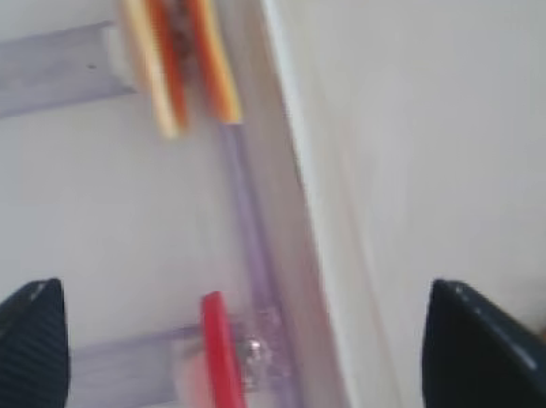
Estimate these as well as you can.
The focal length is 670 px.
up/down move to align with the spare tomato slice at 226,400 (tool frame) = 101 millimeters down.
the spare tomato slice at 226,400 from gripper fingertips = 134 millimeters.
